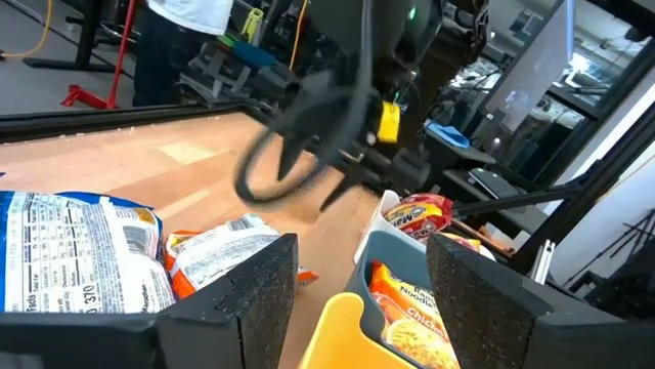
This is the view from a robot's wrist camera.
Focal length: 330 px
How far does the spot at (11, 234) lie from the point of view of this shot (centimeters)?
Roughly 21.0 cm.
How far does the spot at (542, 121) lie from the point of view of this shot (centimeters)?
Roughly 351.9 cm.
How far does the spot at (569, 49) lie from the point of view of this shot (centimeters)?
Roughly 116.6 cm.
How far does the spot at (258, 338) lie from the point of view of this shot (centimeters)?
Roughly 6.9 cm.
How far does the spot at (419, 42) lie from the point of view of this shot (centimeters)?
Roughly 23.9 cm.
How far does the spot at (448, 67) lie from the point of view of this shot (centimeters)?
Roughly 47.3 cm.
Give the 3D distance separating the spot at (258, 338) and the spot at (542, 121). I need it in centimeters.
roughly 420.8 cm
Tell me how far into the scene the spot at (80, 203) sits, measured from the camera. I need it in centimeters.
25.9 cm from the camera.
